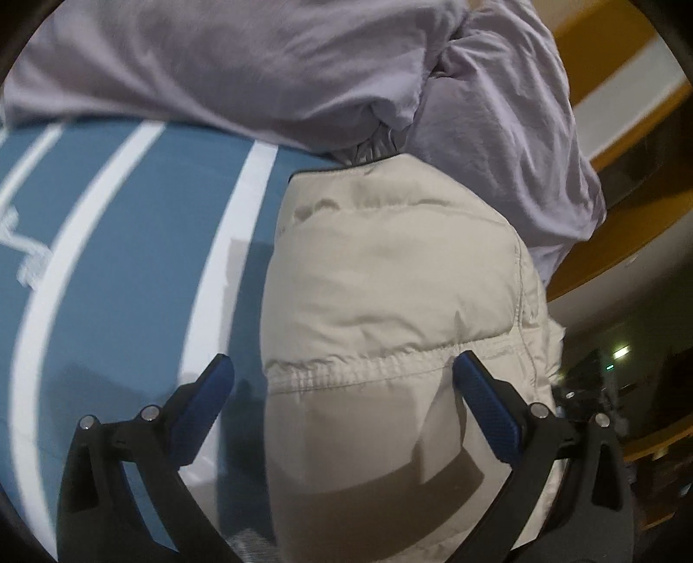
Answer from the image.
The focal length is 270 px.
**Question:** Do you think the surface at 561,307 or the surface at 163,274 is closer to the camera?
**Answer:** The surface at 163,274.

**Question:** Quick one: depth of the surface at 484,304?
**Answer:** 4.7 inches.

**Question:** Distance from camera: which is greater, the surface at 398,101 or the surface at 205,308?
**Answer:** The surface at 398,101.

